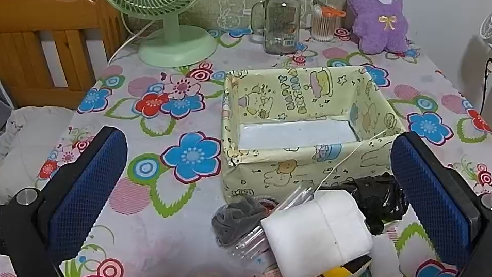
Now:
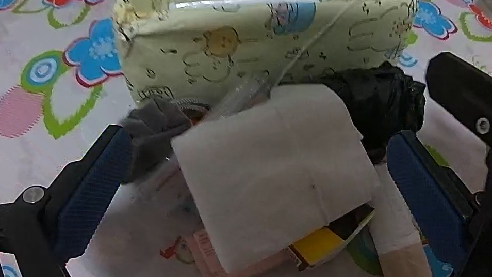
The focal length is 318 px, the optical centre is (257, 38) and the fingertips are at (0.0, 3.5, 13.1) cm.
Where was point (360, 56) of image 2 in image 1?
[369, 169]
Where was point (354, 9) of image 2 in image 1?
[364, 145]
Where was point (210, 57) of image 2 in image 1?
[279, 173]
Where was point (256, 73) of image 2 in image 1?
[305, 181]
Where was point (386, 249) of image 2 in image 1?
out of view
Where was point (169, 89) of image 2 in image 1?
[252, 190]
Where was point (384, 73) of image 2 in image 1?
[383, 180]
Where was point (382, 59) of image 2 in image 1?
[383, 170]
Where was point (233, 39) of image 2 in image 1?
[294, 165]
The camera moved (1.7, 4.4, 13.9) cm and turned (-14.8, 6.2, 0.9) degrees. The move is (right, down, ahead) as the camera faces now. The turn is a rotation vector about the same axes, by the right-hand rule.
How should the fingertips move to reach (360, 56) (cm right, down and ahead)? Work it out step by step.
Same point in image 1: (369, 169)
Lens distortion: too large to triangulate
Depth by eye ≈ 21.2 cm
Right of the camera ≈ 7.1 cm
Down from the camera ≈ 1.2 cm
From the fingertips = (right, down, depth) - fingertips = (7.1, 1.2, 21.2) - (0.0, 3.5, 13.1) = (7.1, -2.3, 8.1) cm
Between the fingers? no
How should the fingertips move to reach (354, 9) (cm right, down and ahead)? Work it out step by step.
Same point in image 1: (364, 145)
Lens distortion: too large to triangulate
Depth by eye ≈ 18.6 cm
Right of the camera = (x - centre x) * depth / focal length = (354 - 257) * 18.6 / 318 = 5.7 cm
Down from the camera = (y - centre y) * depth / focal length = (9 - 38) * 18.6 / 318 = -1.7 cm
From the fingertips = (right, down, depth) - fingertips = (5.7, -1.7, 18.6) - (0.0, 3.5, 13.1) = (5.7, -5.2, 5.5) cm
Between the fingers? no
